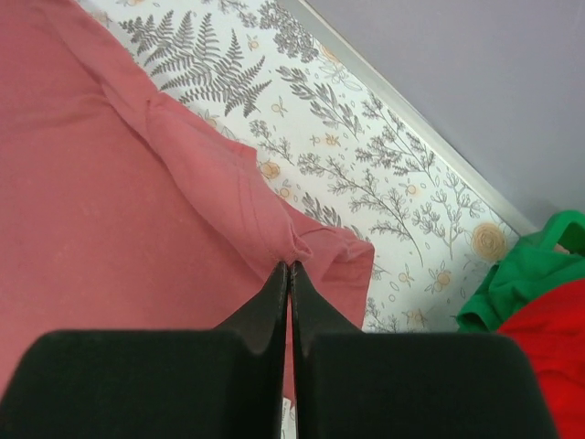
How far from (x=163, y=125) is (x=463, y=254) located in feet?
0.996

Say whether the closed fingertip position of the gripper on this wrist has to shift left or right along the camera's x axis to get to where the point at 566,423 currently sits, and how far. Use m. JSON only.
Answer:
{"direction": "right", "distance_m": 0.159}

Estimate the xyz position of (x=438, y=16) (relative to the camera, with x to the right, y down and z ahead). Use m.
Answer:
(0.128, -0.183, 0.314)

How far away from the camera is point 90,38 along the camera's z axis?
313mm

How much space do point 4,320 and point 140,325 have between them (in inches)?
4.17

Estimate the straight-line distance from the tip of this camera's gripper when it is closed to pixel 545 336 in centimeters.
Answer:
18.0

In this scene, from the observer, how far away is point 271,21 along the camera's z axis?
37.6 centimetres

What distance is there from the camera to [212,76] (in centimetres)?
35.5

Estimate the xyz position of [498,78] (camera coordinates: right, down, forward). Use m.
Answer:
(0.181, -0.128, 0.313)

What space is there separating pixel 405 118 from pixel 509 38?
11.7 centimetres

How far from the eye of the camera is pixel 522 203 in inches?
14.99

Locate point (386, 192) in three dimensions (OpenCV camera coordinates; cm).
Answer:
(9.4, -3.1, 36.0)

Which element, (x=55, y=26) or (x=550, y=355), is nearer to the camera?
(x=550, y=355)

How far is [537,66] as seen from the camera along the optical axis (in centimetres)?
28.3

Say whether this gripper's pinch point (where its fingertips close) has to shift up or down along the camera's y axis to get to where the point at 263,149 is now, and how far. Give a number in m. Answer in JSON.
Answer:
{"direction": "up", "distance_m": 0.091}

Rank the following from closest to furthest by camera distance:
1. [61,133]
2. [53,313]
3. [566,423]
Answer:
[566,423] < [53,313] < [61,133]

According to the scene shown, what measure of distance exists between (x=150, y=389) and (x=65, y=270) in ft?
1.067

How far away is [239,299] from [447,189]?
9.35 inches

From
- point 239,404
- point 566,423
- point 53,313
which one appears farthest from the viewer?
point 53,313

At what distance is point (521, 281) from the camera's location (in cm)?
27.0

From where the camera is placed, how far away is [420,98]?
388mm

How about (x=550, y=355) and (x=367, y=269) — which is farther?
(x=367, y=269)

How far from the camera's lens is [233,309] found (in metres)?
0.315

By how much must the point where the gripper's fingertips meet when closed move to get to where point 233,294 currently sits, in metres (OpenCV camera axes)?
(-0.051, 0.044, 0.168)

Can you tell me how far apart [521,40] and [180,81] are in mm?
298

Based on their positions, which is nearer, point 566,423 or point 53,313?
point 566,423

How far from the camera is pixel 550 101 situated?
0.294m
